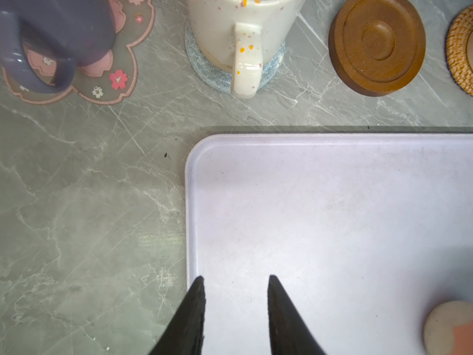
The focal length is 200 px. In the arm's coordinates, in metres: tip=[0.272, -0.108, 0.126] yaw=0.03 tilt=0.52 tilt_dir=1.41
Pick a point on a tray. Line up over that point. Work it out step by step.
Tray: pixel (380, 221)
Where the gripper would land: (222, 231)
Error right in the picture ≈ 0.178 m
Error up in the picture ≈ 0.007 m
Picture right, in the arm's axes = (cos(yaw), sin(yaw)) = (cos(0.03), sin(0.03)) = (1.000, 0.030)
Picture up, in the arm's axes = (-sin(yaw), cos(yaw)) = (-0.030, 1.000)
Move = error right * picture right + error up * picture up = 0.178 * (1.000, 0.030) + 0.007 * (-0.030, 1.000) = (0.178, 0.012) m
Target = tip + move = (0.272, -0.108) + (0.178, 0.012) = (0.450, -0.096) m
Distance to move = sqrt(0.178^2 + 0.012^2) = 0.178 m
Lined up to begin with (within 0.02 m)? 0.178 >= 0.02, so no
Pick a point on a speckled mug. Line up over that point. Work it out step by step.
Speckled mug: pixel (240, 31)
Where the gripper would land: (222, 231)
Error right in the picture ≈ 0.006 m
Error up in the picture ≈ 0.134 m
Picture right, in the arm's axes = (cos(yaw), sin(yaw)) = (cos(0.03), sin(0.03)) = (1.000, 0.030)
Picture up, in the arm's axes = (-sin(yaw), cos(yaw)) = (-0.030, 1.000)
Move = error right * picture right + error up * picture up = 0.006 * (1.000, 0.030) + 0.134 * (-0.030, 1.000) = (0.002, 0.134) m
Target = tip + move = (0.272, -0.108) + (0.002, 0.134) = (0.274, 0.026) m
Distance to move = sqrt(0.002^2 + 0.134^2) = 0.134 m
Lined up to begin with (within 0.02 m)? 0.134 >= 0.02, so no
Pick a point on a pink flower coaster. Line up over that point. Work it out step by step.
Pink flower coaster: pixel (104, 80)
Where the gripper would land: (222, 231)
Error right in the picture ≈ -0.117 m
Error up in the picture ≈ 0.142 m
Picture right, in the arm's axes = (cos(yaw), sin(yaw)) = (cos(0.03), sin(0.03)) = (1.000, 0.030)
Picture up, in the arm's axes = (-sin(yaw), cos(yaw)) = (-0.030, 1.000)
Move = error right * picture right + error up * picture up = -0.117 * (1.000, 0.030) + 0.142 * (-0.030, 1.000) = (-0.121, 0.138) m
Target = tip + move = (0.272, -0.108) + (-0.121, 0.138) = (0.151, 0.030) m
Distance to move = sqrt((-0.121)^2 + 0.138^2) = 0.184 m
Lined up to begin with (within 0.02 m)? 0.184 >= 0.02, so no
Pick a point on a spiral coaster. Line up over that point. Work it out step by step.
Spiral coaster: pixel (461, 74)
Where the gripper would land: (222, 231)
Error right in the picture ≈ 0.279 m
Error up in the picture ≈ 0.165 m
Picture right, in the arm's axes = (cos(yaw), sin(yaw)) = (cos(0.03), sin(0.03)) = (1.000, 0.030)
Picture up, in the arm's axes = (-sin(yaw), cos(yaw)) = (-0.030, 1.000)
Move = error right * picture right + error up * picture up = 0.279 * (1.000, 0.030) + 0.165 * (-0.030, 1.000) = (0.274, 0.173) m
Target = tip + move = (0.272, -0.108) + (0.274, 0.173) = (0.546, 0.065) m
Distance to move = sqrt(0.274^2 + 0.173^2) = 0.324 m
Lined up to begin with (within 0.02 m)? 0.324 >= 0.02, so no
